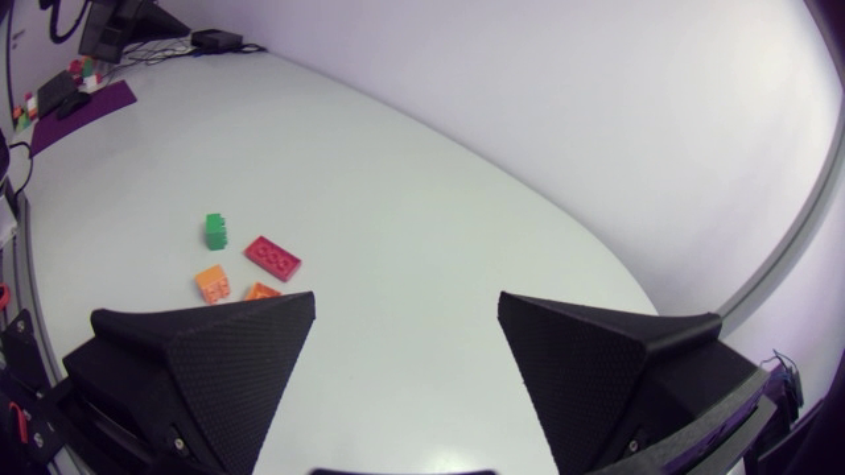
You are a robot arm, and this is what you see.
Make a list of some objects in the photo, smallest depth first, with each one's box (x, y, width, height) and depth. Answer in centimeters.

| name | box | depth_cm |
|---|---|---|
| orange toy brick | [195, 265, 35, 38] | 24.7 |
| orange toy brick | [244, 282, 37, 19] | 27.6 |
| green toy brick | [205, 214, 22, 37] | 29.2 |
| red toy brick | [244, 236, 57, 46] | 32.2 |
| black power adapter | [190, 29, 53, 25] | 75.8 |

